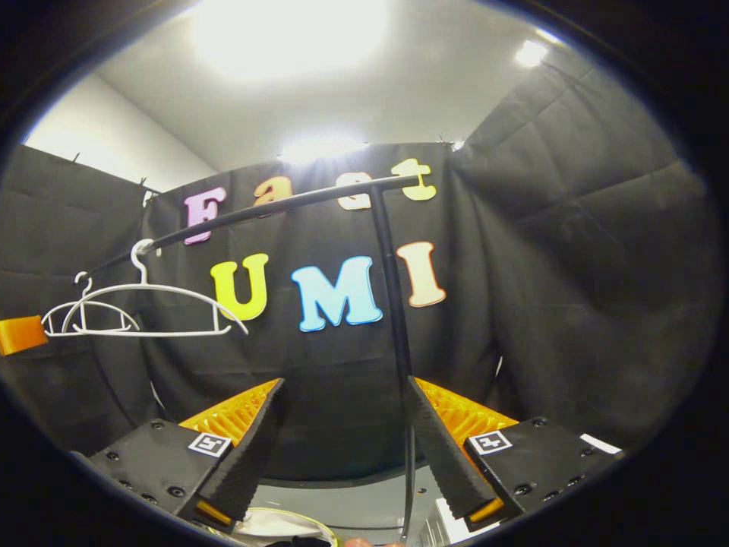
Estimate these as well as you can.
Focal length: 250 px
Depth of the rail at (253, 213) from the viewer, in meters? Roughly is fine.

Around 0.27 m

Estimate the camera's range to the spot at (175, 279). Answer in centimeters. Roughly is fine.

Around 95 cm

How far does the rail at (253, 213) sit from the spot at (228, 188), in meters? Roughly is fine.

Around 1.06 m

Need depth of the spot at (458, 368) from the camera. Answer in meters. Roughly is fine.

Around 0.92 m

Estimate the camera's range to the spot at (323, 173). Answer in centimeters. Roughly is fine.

Around 110 cm

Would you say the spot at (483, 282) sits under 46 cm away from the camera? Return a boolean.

False

